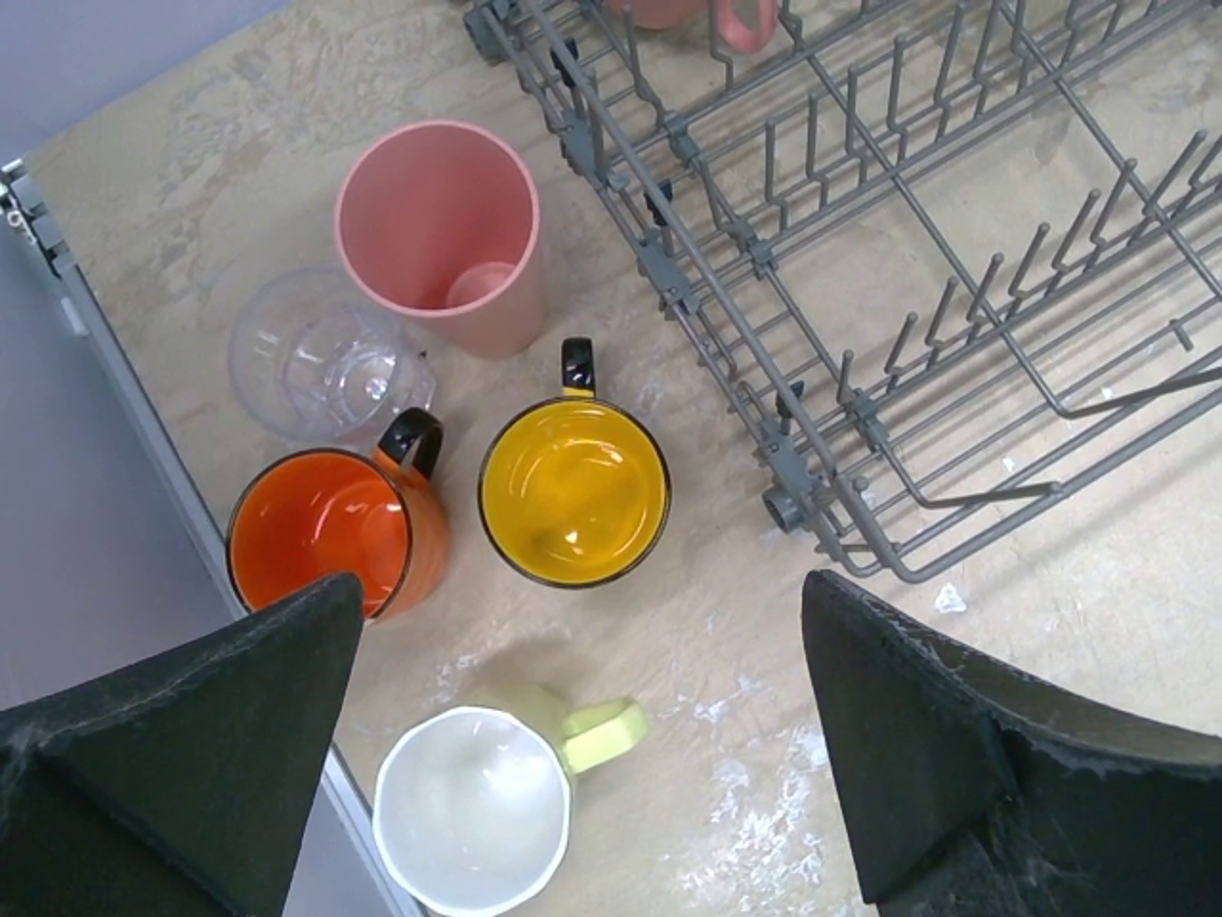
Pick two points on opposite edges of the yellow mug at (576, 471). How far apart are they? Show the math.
True span ≈ 8.7 cm
Endpoints: (508, 423), (660, 532)
Span in the image = √((660 - 508)² + (532 - 423)²) = 187 px
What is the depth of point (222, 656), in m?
0.10
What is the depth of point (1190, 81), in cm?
44.1
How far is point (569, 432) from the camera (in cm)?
39.9
